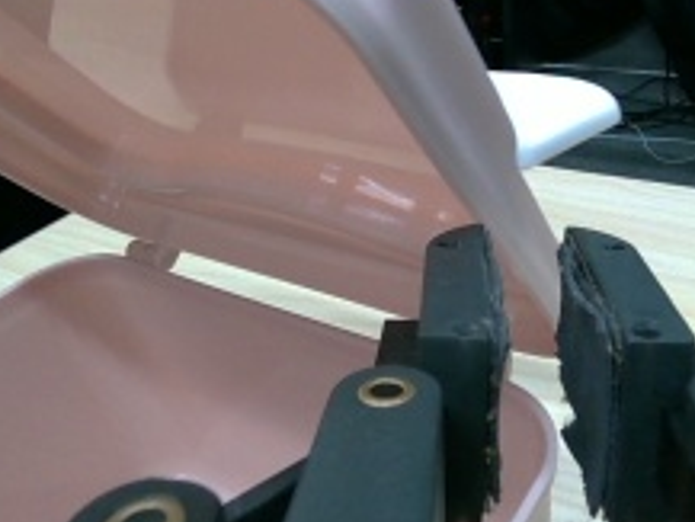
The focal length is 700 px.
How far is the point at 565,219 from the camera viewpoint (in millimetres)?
494

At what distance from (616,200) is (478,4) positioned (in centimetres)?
132.3

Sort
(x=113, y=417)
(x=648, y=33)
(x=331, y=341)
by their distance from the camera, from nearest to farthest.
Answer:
1. (x=331, y=341)
2. (x=113, y=417)
3. (x=648, y=33)

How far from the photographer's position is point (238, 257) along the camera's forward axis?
0.256 meters

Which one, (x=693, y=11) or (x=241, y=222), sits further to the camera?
(x=693, y=11)

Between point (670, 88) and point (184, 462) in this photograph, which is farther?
point (670, 88)

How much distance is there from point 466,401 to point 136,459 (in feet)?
0.985

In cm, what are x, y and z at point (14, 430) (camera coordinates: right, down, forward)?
(-12.7, 6.6, 29.7)

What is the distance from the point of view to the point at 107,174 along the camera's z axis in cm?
25.4

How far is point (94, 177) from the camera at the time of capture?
0.836ft

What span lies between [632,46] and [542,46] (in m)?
0.295

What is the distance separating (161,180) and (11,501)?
150mm

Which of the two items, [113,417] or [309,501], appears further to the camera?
[113,417]

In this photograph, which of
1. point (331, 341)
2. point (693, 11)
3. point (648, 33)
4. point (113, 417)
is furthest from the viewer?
point (648, 33)

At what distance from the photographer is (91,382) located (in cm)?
31.7

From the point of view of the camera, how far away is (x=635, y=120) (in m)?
2.026

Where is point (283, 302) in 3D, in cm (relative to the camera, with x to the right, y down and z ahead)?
(-3.9, 2.7, 46.2)

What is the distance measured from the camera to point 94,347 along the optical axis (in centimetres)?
31.1

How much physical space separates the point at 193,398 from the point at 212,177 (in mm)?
114

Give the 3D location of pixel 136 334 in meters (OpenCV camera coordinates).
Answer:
(-0.085, 0.030, 0.306)

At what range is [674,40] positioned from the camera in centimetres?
188.7

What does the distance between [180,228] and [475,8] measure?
1.603 meters

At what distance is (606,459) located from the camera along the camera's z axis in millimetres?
75
